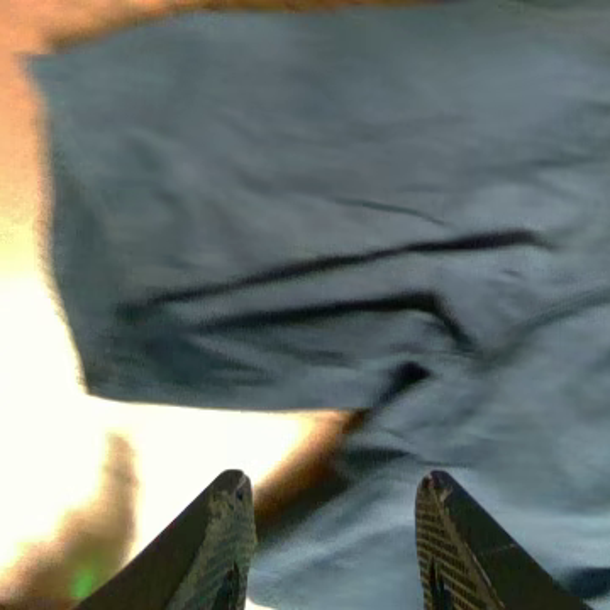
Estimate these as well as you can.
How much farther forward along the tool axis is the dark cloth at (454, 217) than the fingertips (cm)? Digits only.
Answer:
27.7
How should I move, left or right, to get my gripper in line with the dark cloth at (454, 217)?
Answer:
right
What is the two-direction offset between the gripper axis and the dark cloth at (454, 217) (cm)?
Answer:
right 7.5, down 3.4
